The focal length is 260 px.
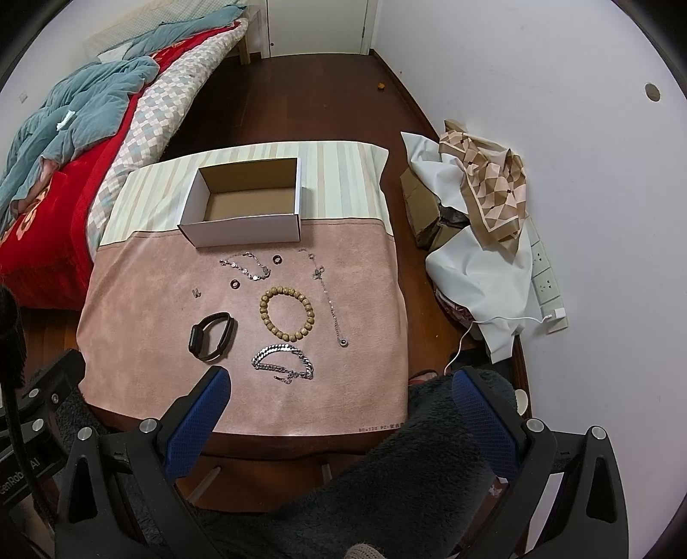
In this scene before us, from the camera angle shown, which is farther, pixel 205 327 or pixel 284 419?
pixel 205 327

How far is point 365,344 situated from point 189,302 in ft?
0.884

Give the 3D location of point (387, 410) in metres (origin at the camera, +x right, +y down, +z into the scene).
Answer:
(0.061, 0.160, 0.329)

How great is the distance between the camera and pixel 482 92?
0.677 metres

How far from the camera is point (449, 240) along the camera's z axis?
77.6 centimetres

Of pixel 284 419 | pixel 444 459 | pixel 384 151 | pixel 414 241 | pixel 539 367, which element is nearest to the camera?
pixel 444 459

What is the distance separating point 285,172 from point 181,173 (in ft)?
0.834

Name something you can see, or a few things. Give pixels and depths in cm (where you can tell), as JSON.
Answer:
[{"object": "disc chain", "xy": [244, 265]}, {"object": "open white cardboard box", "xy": [241, 229], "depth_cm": 35.9}, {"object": "silver chain bracelet", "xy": [281, 363]}, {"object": "wooden bead bracelet", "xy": [286, 312]}, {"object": "black smart band", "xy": [213, 336]}, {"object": "thin pendant necklace", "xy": [330, 301]}]

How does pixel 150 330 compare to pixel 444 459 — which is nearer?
pixel 444 459

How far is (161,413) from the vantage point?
293 millimetres

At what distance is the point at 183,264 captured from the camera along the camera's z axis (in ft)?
1.235

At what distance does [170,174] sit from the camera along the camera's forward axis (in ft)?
1.459

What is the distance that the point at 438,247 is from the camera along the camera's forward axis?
0.809 m

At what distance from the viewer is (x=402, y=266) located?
0.907 metres

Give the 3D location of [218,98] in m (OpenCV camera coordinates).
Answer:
(-0.811, -1.274, 1.261)

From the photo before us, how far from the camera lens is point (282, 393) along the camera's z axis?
32.6 cm

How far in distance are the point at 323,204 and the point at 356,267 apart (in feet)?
0.424

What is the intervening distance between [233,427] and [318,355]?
0.515 ft
